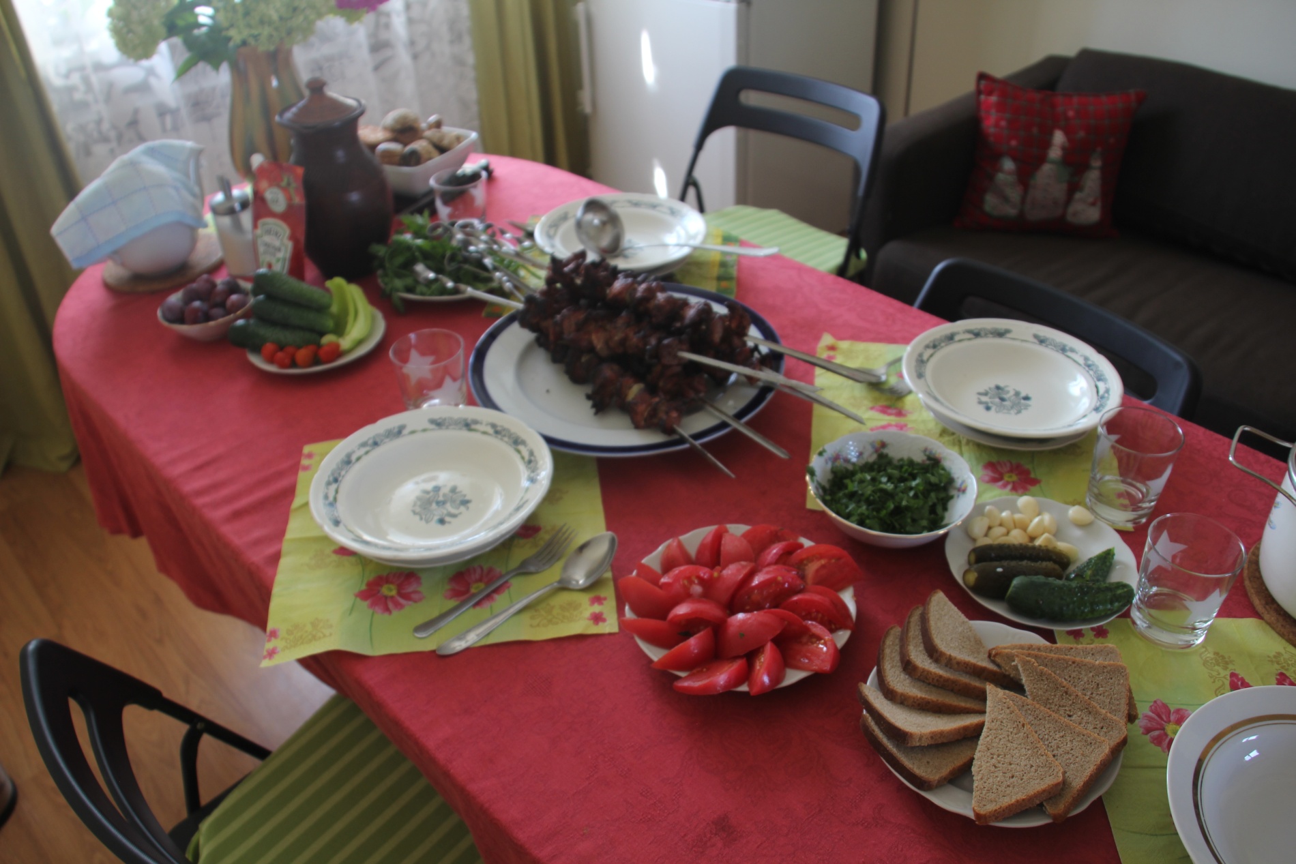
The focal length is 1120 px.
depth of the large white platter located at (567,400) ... 121 cm.
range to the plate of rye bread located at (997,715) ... 80 cm.
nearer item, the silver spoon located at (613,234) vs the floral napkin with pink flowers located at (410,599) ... The floral napkin with pink flowers.
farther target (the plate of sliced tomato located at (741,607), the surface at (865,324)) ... The surface at (865,324).
